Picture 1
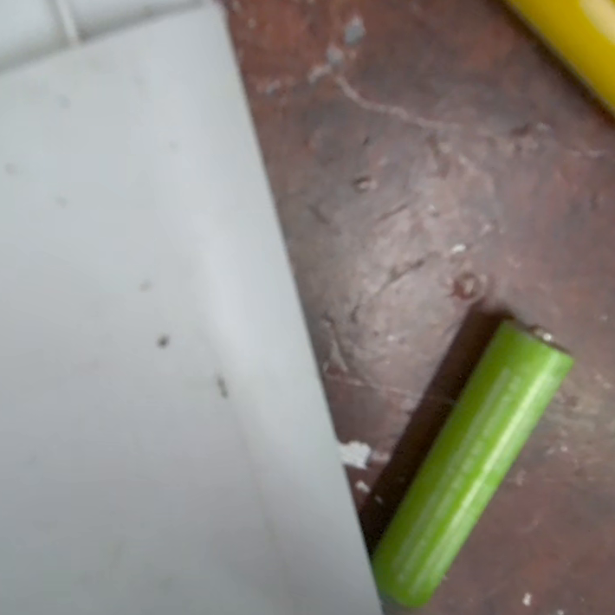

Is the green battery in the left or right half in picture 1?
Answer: right
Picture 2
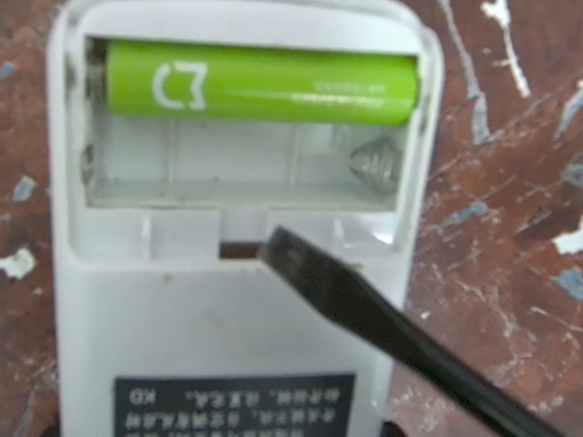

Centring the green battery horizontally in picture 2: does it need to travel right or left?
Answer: right
